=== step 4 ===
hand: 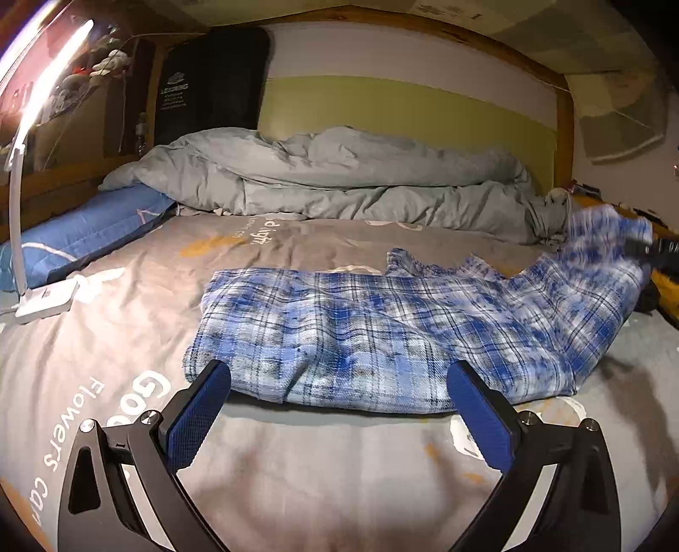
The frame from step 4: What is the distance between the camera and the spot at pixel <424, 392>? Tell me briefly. 0.163 m, roughly.
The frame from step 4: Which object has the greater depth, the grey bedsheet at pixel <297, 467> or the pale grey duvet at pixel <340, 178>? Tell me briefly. The pale grey duvet sits farther back.
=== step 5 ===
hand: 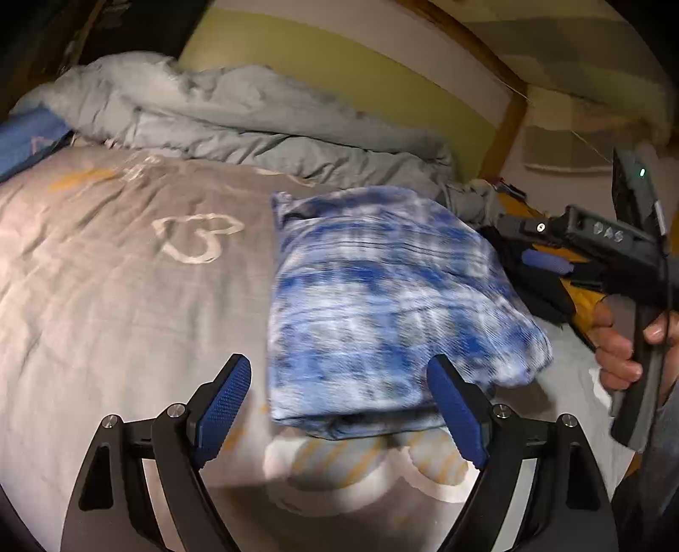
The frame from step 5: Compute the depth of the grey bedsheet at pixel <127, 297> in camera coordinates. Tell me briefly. 0.144 m, roughly.
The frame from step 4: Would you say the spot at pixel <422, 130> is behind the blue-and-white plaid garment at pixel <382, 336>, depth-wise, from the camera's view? Yes.
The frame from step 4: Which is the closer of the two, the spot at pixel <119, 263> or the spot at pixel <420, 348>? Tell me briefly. the spot at pixel <420, 348>
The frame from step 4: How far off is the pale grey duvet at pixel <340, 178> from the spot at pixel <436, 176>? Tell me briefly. Around 0.280 m, point to point.
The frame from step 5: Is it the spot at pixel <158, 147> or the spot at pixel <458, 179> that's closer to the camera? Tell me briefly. The spot at pixel <158, 147>.
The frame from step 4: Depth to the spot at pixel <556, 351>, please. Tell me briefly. About 0.191 m.
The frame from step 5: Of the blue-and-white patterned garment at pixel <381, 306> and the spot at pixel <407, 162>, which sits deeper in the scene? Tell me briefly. That would be the spot at pixel <407, 162>.
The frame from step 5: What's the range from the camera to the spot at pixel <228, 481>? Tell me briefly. Maybe 0.090 m.
